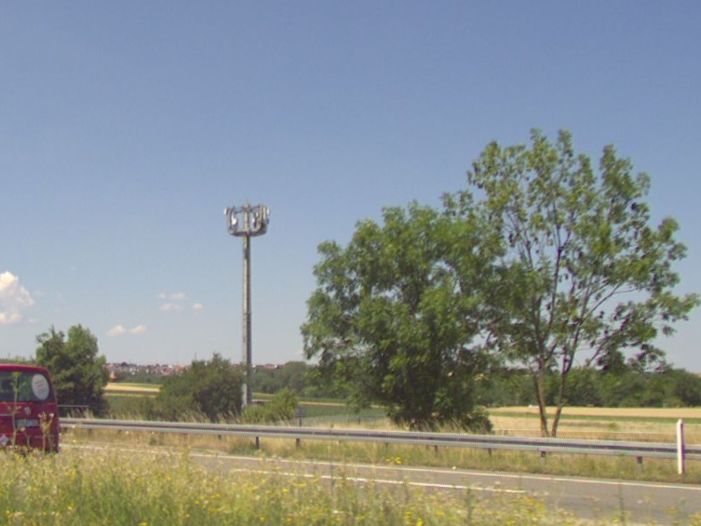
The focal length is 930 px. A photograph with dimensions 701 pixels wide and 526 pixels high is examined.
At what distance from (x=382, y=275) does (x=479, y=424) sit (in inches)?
203

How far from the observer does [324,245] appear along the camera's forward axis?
28.7m

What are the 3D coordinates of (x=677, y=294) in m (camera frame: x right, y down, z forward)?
(7.46, 0.82, 24.45)

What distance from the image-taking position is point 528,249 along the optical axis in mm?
26320

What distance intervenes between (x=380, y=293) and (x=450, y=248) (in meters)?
2.81

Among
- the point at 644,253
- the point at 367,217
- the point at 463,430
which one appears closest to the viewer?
the point at 463,430

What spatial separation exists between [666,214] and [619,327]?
3.06 m

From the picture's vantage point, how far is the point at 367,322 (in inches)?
1069

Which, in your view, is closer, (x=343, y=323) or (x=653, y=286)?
(x=653, y=286)

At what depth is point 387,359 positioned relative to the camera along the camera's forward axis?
90.2 ft

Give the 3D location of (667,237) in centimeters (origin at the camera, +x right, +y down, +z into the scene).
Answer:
(753, -49, 2559)

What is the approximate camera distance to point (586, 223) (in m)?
24.9

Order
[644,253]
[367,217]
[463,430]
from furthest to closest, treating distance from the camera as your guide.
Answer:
[367,217]
[644,253]
[463,430]

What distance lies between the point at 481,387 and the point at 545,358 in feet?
6.80

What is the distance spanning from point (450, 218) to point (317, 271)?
13.2 ft

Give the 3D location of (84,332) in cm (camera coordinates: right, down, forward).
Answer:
(-1745, 436, 5980)

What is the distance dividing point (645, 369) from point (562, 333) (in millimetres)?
2255

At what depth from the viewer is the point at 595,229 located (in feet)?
82.0

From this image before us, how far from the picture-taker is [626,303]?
81.7 feet

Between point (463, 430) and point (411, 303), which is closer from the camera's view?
point (463, 430)

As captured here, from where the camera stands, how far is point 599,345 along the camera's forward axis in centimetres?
2535

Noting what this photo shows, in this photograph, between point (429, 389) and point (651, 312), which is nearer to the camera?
point (651, 312)

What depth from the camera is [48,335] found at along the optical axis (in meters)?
57.2
